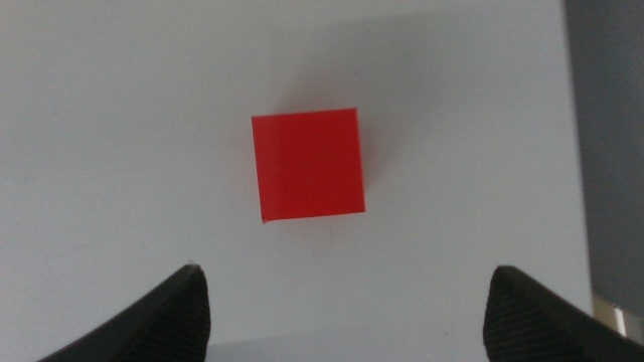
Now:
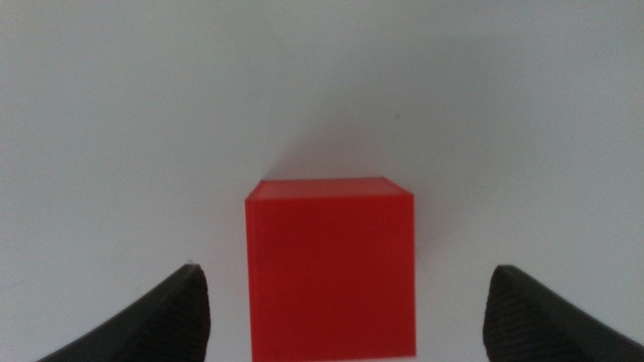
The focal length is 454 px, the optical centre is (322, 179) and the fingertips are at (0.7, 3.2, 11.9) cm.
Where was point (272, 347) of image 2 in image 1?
[274, 208]
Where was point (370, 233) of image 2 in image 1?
[331, 136]
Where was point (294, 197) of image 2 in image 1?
[282, 114]
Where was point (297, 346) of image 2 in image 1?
[290, 209]
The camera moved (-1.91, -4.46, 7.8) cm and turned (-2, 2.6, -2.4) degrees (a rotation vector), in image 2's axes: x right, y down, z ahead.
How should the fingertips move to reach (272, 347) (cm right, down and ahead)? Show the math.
Same point in image 1: (274, 208)
Lens distortion: small
Corrected for the turn = (274, 208) rotated by (2, -2.6, 2.4) degrees = (252, 190)
Shift in y = 190 - 347 = -157 px
Pixels from centre = 190 - 179 = 11 px
Depth = (focal length × move down - pixels from centre × move ahead) / shift = (454 × (-4.46) - 11 × 7.8) / (-157) = (-2024.84 - 85.8) / (-157) = -2110.64 / (-157) = 13.4 cm
Right of the camera = (x - centre x) × depth / focal length = (272 - 322) × 13.4 / 454 = -1.5 cm
Down from the camera = (y - centre y) × depth / focal length = (347 - 179) × 13.4 / 454 = 5.0 cm
Offset = (right, down, depth) - fingertips = (-1.5, 5.0, 13.4) - (0.7, 3.2, 11.9) = (-2.2, 1.8, 1.5) cm
Between the fingers? no
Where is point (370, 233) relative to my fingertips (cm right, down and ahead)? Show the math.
Same point in image 1: (331, 136)
Lens distortion: small
Corrected for the turn = (331, 136) rotated by (2, -2.6, 2.4) degrees = (313, 120)
Shift in y = 120 - 233 = -113 px
Pixels from centre = 120 - 179 = -59 px
Depth = (focal length × move down - pixels from centre × move ahead) / shift = (454 × (-4.46) - (-59) × 7.8) / (-113) = (-2024.84 - (-460.2)) / (-113) = -1564.64 / (-113) = 13.8 cm
Right of the camera = (x - centre x) × depth / focal length = (370 - 322) × 13.8 / 454 = 1.5 cm
Down from the camera = (y - centre y) × depth / focal length = (233 - 179) × 13.8 / 454 = 1.6 cm
Offset = (right, down, depth) - fingertips = (1.5, 1.6, 13.8) - (0.7, 3.2, 11.9) = (0.8, -1.6, 1.9) cm
Between the fingers? no
